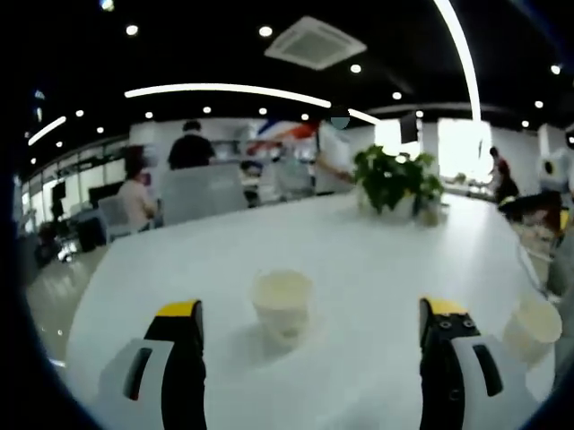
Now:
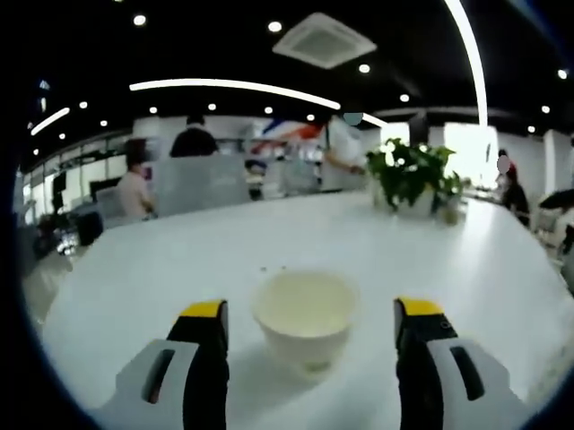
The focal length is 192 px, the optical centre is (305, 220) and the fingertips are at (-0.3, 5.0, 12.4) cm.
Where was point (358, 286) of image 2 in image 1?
[341, 286]
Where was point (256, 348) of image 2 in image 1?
[253, 328]
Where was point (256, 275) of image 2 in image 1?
[249, 277]
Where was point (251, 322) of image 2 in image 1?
[248, 311]
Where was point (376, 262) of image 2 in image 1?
[353, 263]
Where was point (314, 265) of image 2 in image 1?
[300, 266]
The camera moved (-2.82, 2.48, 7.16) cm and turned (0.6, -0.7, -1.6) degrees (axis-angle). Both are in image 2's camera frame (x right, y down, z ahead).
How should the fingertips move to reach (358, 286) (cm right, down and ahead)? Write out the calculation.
Same point in image 1: (341, 286)
Lens distortion: too large to triangulate
Depth by eye ~ 25.8 cm
Right of the camera ~ 7.6 cm
Down from the camera ~ 9.5 cm
From the fingertips = (right, down, depth) - fingertips = (7.6, 9.5, 25.8) - (-0.3, 5.0, 12.4) = (7.9, 4.5, 13.4) cm
Is that point where the fingertips would close? no
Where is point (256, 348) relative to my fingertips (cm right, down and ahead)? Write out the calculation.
Same point in image 1: (253, 328)
Lens distortion: too large to triangulate
Depth by eye ~ 15.3 cm
Right of the camera ~ -4.9 cm
Down from the camera ~ 12.6 cm
From the fingertips = (right, down, depth) - fingertips = (-4.9, 12.6, 15.3) - (-0.3, 5.0, 12.4) = (-4.6, 7.6, 2.9) cm
Is that point where the fingertips would close? no
